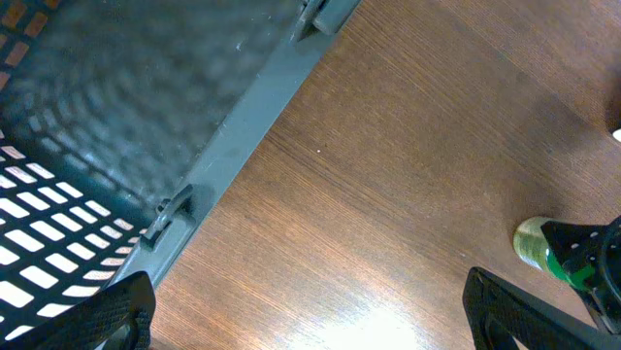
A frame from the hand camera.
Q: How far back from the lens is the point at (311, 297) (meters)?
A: 0.42 meters
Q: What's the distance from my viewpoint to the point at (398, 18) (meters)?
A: 0.40 meters
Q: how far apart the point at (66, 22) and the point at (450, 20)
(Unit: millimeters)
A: 454 millimeters
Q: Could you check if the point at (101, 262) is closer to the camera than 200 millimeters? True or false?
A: false
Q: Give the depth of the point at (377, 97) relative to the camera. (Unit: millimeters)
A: 405 millimeters
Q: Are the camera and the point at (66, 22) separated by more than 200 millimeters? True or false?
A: true
